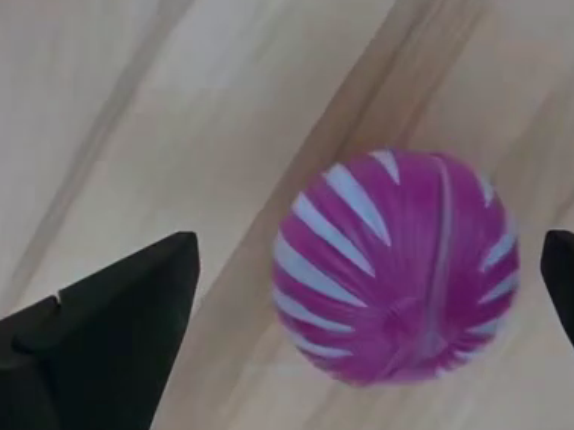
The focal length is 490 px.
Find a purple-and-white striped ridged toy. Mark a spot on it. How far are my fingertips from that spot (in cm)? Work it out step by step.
Where the fingertips would meet: at (376, 257), depth ≈ 11.0 cm
Purple-and-white striped ridged toy: at (395, 278), depth ≈ 9.2 cm
Ahead = object depth − fingertip depth = 9.2 − 11.0 = -1.8 cm
Right of the fingertips ≈ 0.2 cm
Down from the fingertips ≈ 0.1 cm
Distance = √(ahead² + right² + down²) = √((-1.8)² + 0.2² + 0.1²) = 1.8 cm
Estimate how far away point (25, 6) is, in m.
0.113
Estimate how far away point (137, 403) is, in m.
0.081
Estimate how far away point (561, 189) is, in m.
0.133
